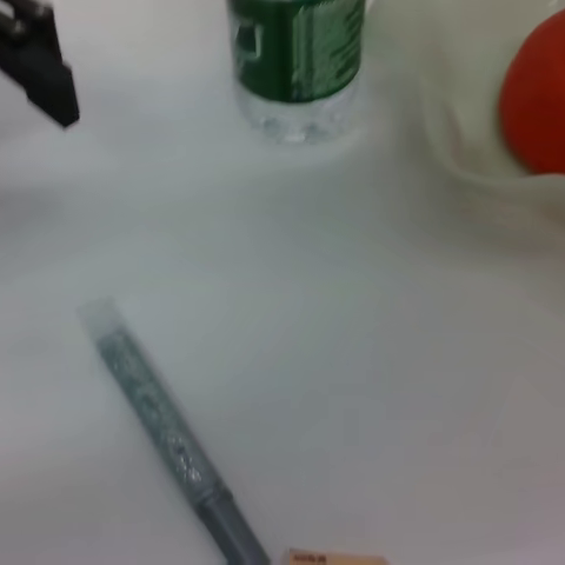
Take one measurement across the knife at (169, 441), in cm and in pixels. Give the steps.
Actual span ≈ 1.4 cm
Opposite edges: (157, 449), (190, 428)
Span in pixels = √((190 − 157)² + (449 − 428)²) = 39 px
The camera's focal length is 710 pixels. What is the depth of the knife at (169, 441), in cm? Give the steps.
Distance from the camera = focal length × actual span ÷ span in pixels = 710 × 1.4 ÷ 39 = 25.5 cm
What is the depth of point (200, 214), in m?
0.323
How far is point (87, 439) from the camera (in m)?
0.268
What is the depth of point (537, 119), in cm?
29.5
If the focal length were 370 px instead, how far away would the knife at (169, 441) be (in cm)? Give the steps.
Distance from the camera = focal length × actual span ÷ span in pixels = 370 × 1.4 ÷ 39 = 13.3 cm
